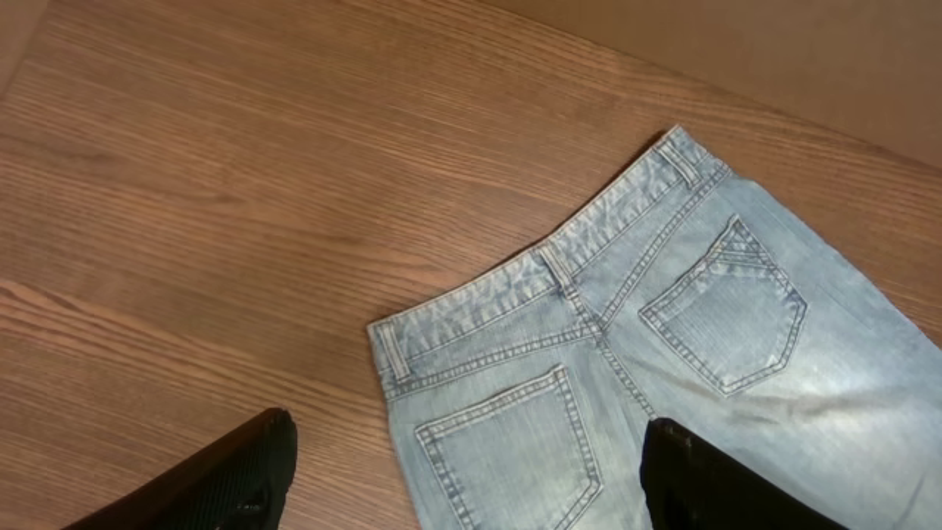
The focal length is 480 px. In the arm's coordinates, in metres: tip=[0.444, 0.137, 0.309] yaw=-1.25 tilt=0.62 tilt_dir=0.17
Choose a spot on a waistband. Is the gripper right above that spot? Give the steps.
Waistband: at (420, 330)
Spot straight below the gripper: (430, 361)
Offset right in the image: about -0.010 m
Offset up in the image: about 0.025 m
Image right, in the arm's axes = (cos(yaw), sin(yaw)) = (cos(-1.25), sin(-1.25)) = (0.315, -0.949)
Image up, in the arm's axes = (-sin(yaw), cos(yaw)) = (0.949, 0.315)
Move = offset right * image right + offset up * image up = -0.010 * (0.315, -0.949) + 0.025 * (0.949, 0.315) = (0.021, 0.017) m
New position = tip + move = (0.444, 0.137) + (0.021, 0.017) = (0.465, 0.154) m
Distance to move = sqrt(0.021^2 + 0.017^2) = 0.027 m
Lined up (within 0.02 m)? 0.027 >= 0.02, so no
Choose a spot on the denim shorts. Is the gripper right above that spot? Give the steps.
Denim shorts: at (682, 311)
Spot straight below the gripper: (430, 361)
Offset right in the image: about 0.225 m
Offset up in the image: about 0.045 m
Image right, in the arm's axes = (cos(yaw), sin(yaw)) = (cos(-1.25), sin(-1.25)) = (0.315, -0.949)
Image up, in the arm's axes = (-sin(yaw), cos(yaw)) = (0.949, 0.315)
Move = offset right * image right + offset up * image up = 0.225 * (0.315, -0.949) + 0.045 * (0.949, 0.315) = (0.114, -0.199) m
New position = tip + move = (0.444, 0.137) + (0.114, -0.199) = (0.558, -0.062) m
Distance to move = sqrt(0.114^2 + (-0.199)^2) = 0.229 m
Lined up (within 0.02 m)? 0.229 >= 0.02, so no
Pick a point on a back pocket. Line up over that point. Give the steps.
Back pocket: at (727, 315)
Spot straight below the gripper: (430, 361)
Offset right in the image: about 0.268 m
Offset up in the image: about 0.043 m
Image right, in the arm's axes = (cos(yaw), sin(yaw)) = (cos(-1.25), sin(-1.25)) = (0.315, -0.949)
Image up, in the arm's axes = (-sin(yaw), cos(yaw)) = (0.949, 0.315)
Move = offset right * image right + offset up * image up = 0.268 * (0.315, -0.949) + 0.043 * (0.949, 0.315) = (0.125, -0.241) m
New position = tip + move = (0.444, 0.137) + (0.125, -0.241) = (0.569, -0.104) m
Distance to move = sqrt(0.125^2 + (-0.241)^2) = 0.271 m
Already lined up (within 0.02 m)? 0.271 >= 0.02, so no
